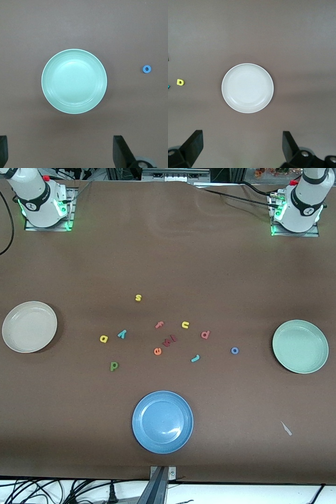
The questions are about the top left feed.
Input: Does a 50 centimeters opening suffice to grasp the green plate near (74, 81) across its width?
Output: yes
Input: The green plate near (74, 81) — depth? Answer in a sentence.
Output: Looking through the camera, the green plate near (74, 81) is about 0.560 meters away.
